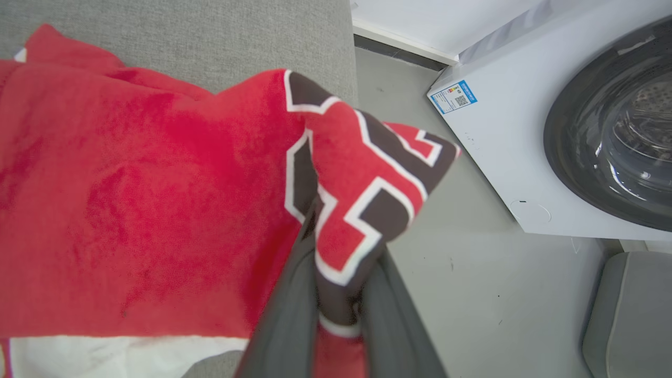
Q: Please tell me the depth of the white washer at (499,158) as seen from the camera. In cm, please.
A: 74.3cm, roughly.
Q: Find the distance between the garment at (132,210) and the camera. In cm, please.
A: That's 11.7cm.
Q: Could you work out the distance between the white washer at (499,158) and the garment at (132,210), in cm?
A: approx 85.4cm
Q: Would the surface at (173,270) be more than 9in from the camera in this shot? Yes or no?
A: no
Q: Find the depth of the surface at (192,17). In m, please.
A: Roughly 0.159m from the viewpoint.
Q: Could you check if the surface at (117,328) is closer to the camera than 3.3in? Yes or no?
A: no
